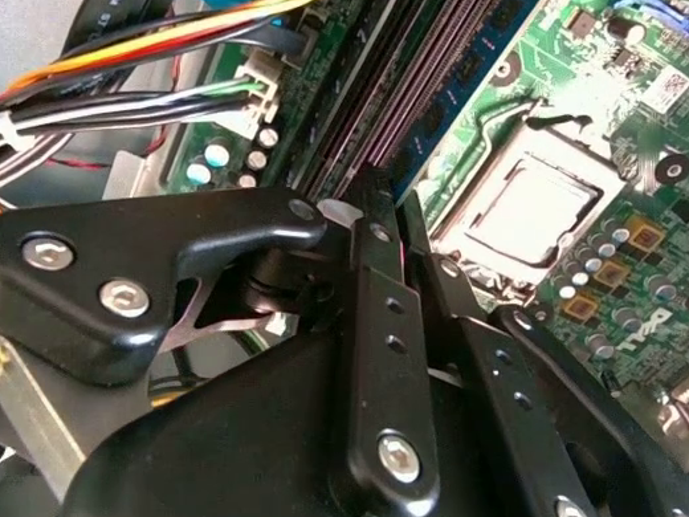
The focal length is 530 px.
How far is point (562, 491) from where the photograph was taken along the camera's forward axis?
7.3cm

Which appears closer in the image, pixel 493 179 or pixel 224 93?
pixel 224 93

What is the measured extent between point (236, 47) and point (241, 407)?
0.120 metres

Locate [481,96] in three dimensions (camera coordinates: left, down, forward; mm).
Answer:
(-44, -52, 167)

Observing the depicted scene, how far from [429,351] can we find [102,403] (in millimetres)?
66

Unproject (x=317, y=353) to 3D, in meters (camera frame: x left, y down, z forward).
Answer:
(0.005, 0.016, 0.088)

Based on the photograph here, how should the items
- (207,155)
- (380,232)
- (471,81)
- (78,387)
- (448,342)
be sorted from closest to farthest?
(78,387)
(448,342)
(380,232)
(471,81)
(207,155)

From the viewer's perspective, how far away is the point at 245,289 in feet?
0.368

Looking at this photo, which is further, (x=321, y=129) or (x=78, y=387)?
(x=321, y=129)

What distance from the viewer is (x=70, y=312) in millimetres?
67

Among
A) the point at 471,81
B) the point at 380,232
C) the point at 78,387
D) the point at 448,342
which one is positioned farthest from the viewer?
the point at 471,81

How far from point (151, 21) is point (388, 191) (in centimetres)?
7.8

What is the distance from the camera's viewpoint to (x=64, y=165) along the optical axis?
0.193 m

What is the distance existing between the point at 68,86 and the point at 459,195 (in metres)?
0.125

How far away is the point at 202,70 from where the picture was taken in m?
0.170

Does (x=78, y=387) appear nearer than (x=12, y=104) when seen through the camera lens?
Yes

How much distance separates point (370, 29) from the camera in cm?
13.4

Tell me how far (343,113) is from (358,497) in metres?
0.123

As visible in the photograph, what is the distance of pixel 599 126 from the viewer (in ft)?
0.560

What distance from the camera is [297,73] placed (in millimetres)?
157

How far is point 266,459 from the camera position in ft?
0.219

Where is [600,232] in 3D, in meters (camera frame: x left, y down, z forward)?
(-0.094, -0.010, 0.192)

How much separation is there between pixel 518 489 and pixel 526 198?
12.9 cm
